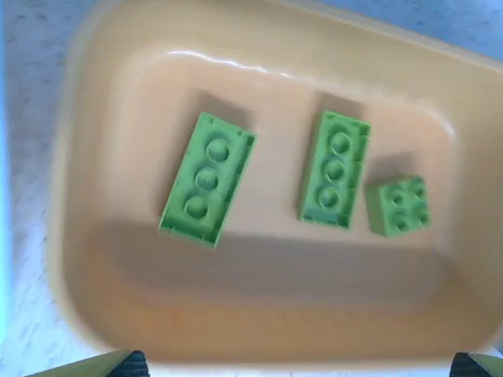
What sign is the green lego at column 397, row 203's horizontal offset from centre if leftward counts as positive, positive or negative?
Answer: negative
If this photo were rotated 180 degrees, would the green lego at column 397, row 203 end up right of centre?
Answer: no
